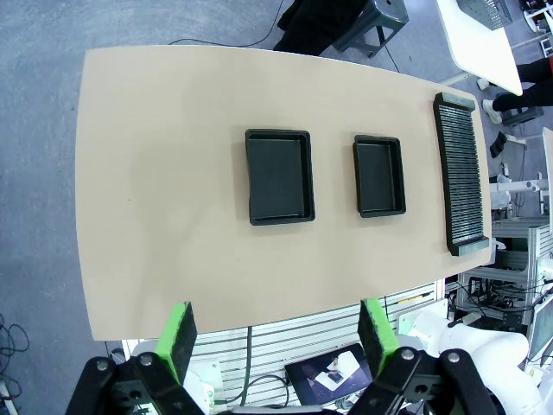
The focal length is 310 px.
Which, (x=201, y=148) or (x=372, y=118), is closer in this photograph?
(x=201, y=148)

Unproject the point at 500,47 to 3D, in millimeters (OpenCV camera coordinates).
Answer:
(1043, -763, 1032)

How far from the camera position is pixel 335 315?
0.85 m

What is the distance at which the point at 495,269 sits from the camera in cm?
161.6

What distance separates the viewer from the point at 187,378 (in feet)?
2.22

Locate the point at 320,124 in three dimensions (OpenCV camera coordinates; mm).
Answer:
(100, -196, 683)

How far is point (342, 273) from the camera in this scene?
0.70m

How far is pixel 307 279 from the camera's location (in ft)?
2.19

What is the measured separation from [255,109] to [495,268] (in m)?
1.96

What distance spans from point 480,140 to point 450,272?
1.554 ft

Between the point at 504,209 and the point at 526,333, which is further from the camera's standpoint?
the point at 504,209

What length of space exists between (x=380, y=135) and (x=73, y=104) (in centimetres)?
136.2

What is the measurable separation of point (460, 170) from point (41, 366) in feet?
6.60

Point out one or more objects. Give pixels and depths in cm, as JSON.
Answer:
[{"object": "long black slotted rack", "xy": [461, 174], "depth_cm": 82.4}]

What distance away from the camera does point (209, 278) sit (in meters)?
0.59

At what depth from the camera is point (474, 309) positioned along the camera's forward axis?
5.830ft

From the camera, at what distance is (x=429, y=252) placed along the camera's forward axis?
0.80m

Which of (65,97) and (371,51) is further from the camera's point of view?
(371,51)
